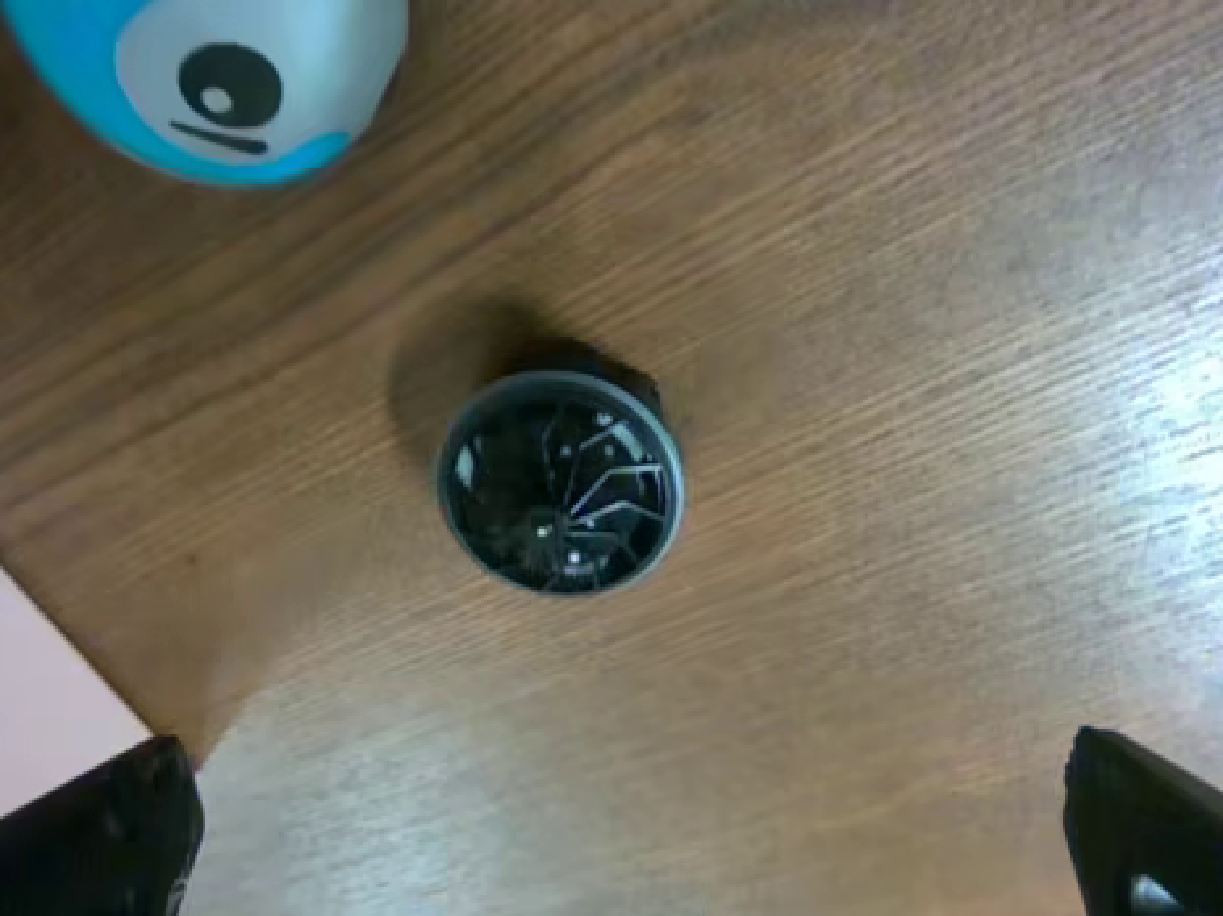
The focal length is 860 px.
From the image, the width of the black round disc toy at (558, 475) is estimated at 0.051 m.
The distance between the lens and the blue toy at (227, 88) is 0.122 m.
